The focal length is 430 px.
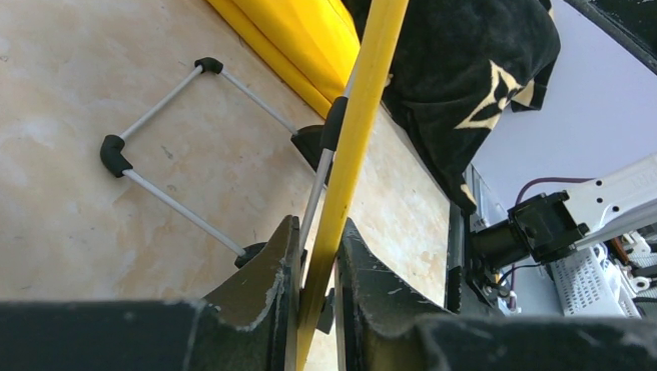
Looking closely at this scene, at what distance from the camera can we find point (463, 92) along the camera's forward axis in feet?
2.06

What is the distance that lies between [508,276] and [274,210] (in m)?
0.52

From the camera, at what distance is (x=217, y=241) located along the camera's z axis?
27.8cm

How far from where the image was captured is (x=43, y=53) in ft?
0.78

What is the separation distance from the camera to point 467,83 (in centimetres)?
62.4

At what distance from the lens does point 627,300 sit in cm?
104.8

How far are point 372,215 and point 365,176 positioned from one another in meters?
0.05

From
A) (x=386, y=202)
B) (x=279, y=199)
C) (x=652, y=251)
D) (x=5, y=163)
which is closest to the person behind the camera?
(x=5, y=163)

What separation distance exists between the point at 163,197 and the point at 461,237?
479mm

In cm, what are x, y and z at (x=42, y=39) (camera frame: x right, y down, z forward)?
(-16.6, -8.5, 24.1)

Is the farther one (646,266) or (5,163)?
(646,266)

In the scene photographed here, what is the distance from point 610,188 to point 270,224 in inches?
17.82

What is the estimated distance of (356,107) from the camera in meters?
0.09

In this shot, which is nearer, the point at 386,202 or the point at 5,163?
the point at 5,163

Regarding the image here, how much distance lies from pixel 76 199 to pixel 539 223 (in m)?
0.56

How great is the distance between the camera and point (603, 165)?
866 mm

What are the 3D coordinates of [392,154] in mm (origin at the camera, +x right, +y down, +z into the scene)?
(87, -43, 596)

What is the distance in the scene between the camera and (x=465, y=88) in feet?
2.06

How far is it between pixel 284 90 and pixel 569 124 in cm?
65.5

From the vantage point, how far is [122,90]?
271 millimetres

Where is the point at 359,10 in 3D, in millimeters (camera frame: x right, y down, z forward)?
(44, -254, 618)

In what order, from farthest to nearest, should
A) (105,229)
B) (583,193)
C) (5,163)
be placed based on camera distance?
(583,193) → (105,229) → (5,163)

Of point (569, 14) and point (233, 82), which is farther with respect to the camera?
point (569, 14)
